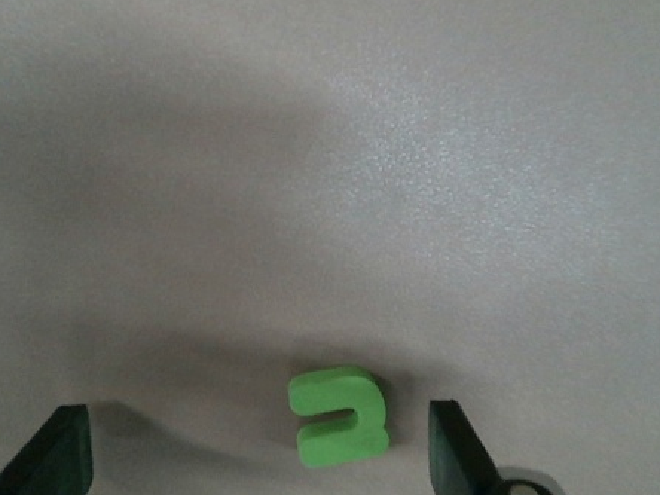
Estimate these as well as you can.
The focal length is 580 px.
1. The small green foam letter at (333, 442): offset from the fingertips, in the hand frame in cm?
2.0 centimeters right / 0.1 centimeters down / 1.5 centimeters back.
